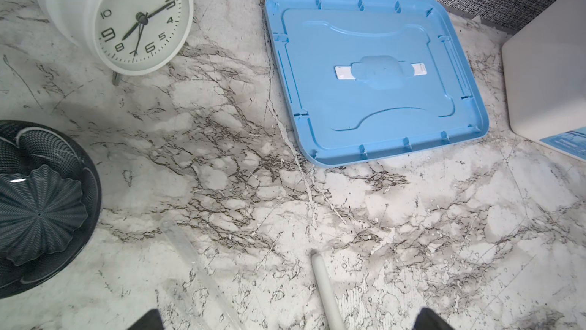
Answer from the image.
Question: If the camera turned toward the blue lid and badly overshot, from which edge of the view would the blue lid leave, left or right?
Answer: Left.

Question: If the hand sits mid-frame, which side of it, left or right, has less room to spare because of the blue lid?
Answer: Right.

